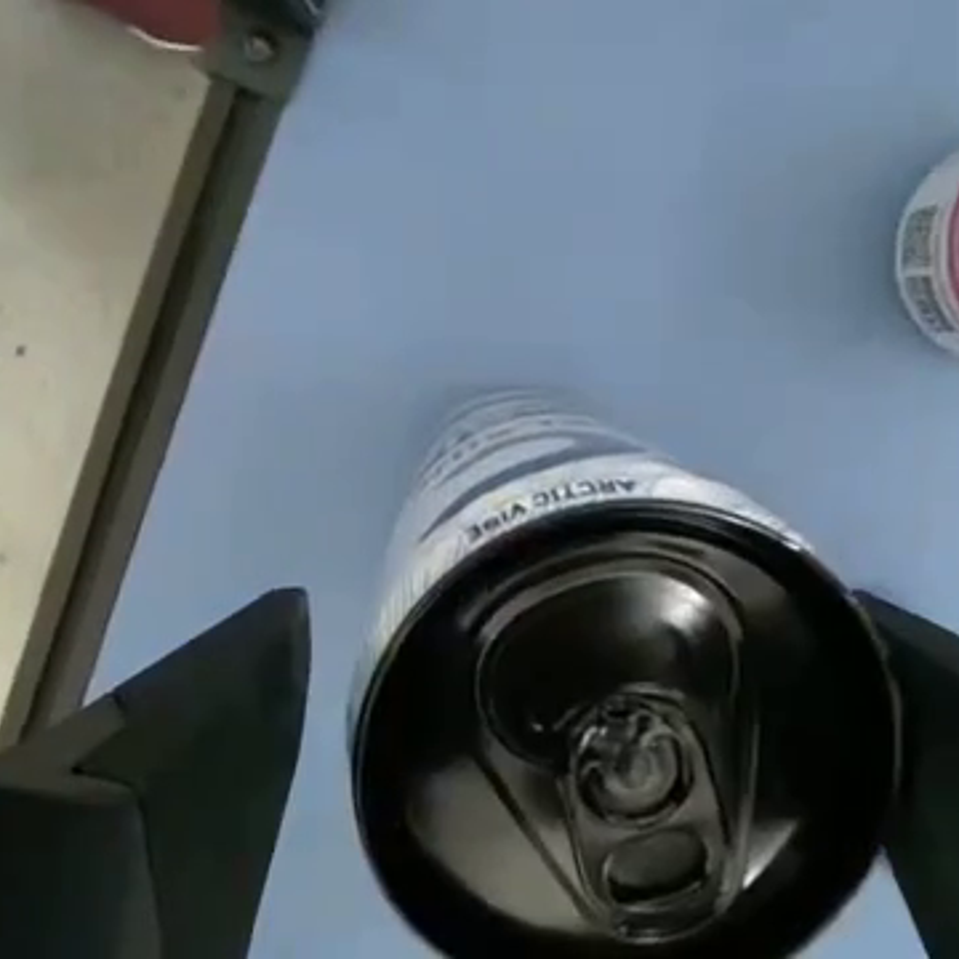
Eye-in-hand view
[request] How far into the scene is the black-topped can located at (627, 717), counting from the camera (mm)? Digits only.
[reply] 79
